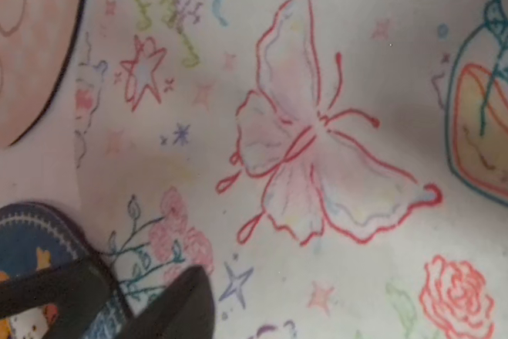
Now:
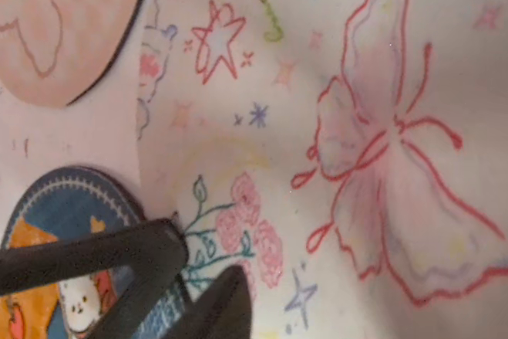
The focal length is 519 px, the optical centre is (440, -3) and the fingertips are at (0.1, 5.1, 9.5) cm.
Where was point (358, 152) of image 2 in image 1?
[284, 148]
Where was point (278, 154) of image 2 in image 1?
[201, 166]
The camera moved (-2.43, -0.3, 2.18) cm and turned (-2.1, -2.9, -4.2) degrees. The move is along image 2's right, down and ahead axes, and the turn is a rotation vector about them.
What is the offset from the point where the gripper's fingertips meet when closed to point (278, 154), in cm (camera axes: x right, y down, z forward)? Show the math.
Match in image 1: (201, 166)
Lens distortion: small
With the camera's turn undone = (201, 166) rotated by (2.1, 2.9, 4.2) degrees = (224, 125)
Parallax in x = 224 - 278 = -54 px
Pixels from centre = 224 - 440 = -216 px
Depth = (focal length * move right - pixels from centre * move ahead) / parallax = (519 * (-2.43) - (-216) * 2.18) / (-54) = (-1261.17 - (-470.88)) / (-54) = -790.29 / (-54) = 14.6 cm
Right of the camera ~ -4.5 cm
Down from the camera ~ 4.1 cm
Offset = (right, down, depth) - fingertips = (-4.5, 4.1, 14.6) - (0.1, 5.1, 9.5) = (-4.6, -1.0, 5.1) cm
Between the fingers? no
